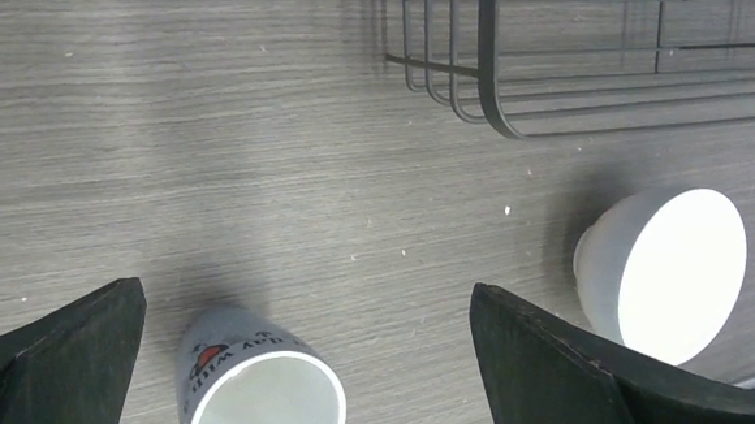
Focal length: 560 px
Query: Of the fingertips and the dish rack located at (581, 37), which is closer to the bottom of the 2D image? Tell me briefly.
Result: The fingertips are nearer the bottom of the 2D image than the dish rack located at (581, 37).
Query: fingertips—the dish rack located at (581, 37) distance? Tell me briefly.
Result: The gap is 0.311 m.
